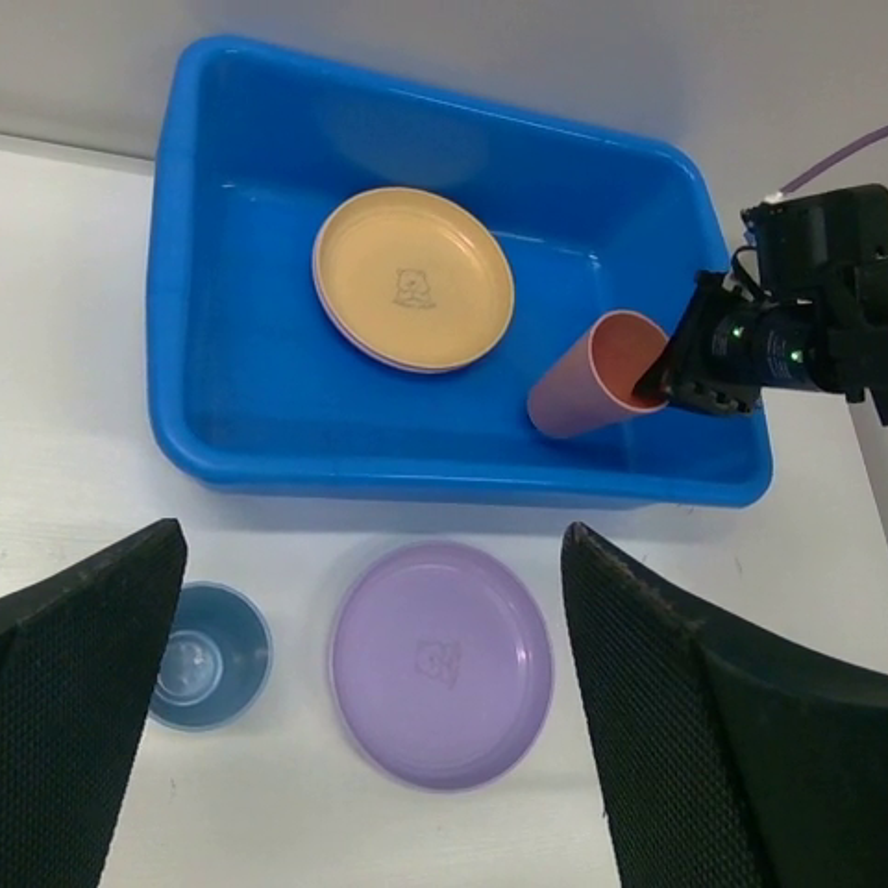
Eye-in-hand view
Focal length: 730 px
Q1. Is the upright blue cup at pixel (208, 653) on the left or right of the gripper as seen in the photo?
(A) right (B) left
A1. B

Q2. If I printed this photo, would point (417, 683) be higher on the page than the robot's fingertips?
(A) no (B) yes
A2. A

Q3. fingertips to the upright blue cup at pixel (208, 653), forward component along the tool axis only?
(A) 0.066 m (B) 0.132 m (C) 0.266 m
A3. B

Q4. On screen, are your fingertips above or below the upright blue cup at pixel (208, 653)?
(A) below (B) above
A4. B

